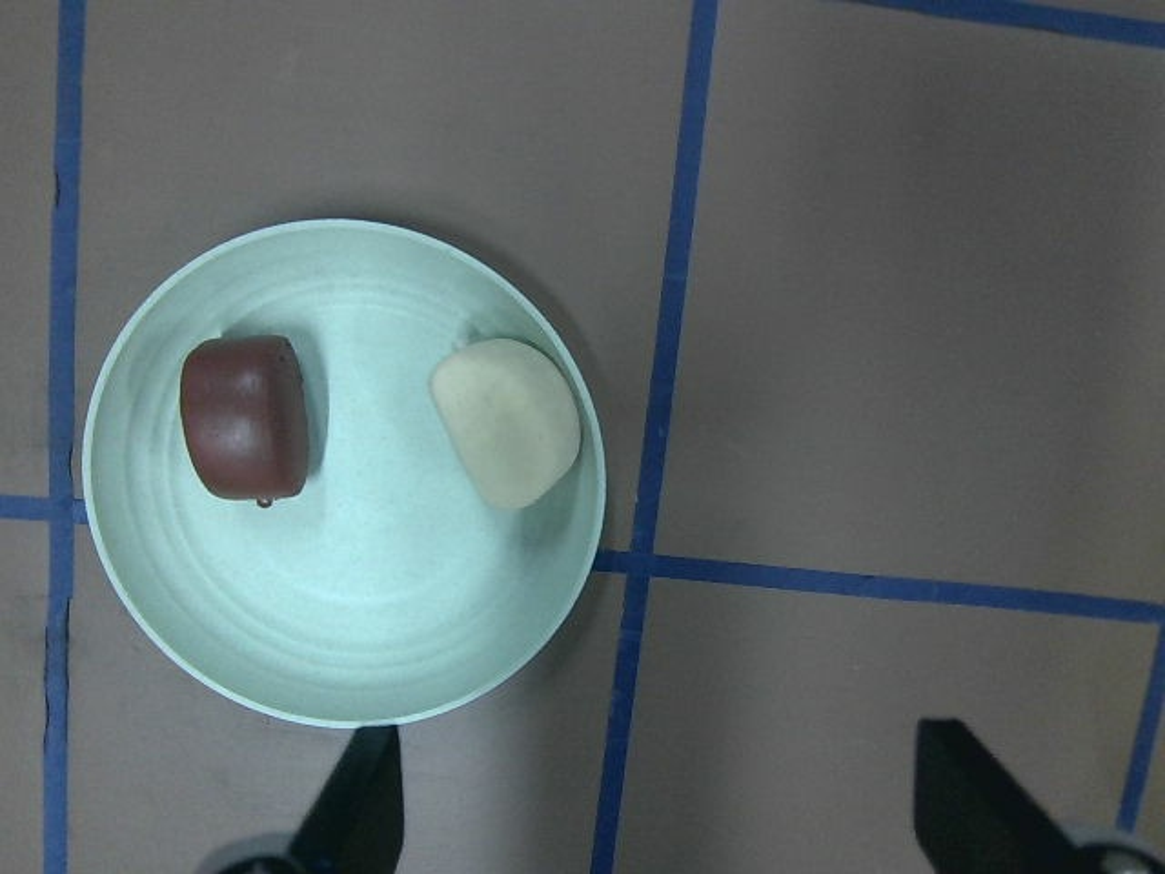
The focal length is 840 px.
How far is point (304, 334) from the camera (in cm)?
33.9
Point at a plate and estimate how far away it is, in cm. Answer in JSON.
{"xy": [377, 599], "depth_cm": 35.7}
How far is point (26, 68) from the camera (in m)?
0.324
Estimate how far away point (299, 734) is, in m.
0.368
